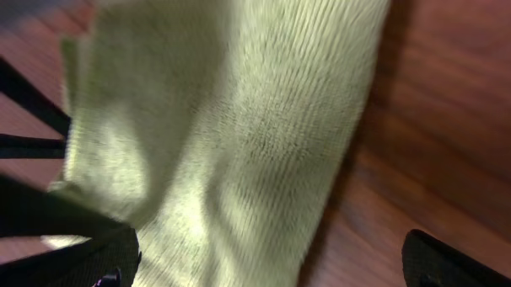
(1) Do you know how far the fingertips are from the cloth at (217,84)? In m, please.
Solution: 0.076
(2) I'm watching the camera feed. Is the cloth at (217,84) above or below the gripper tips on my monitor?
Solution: above
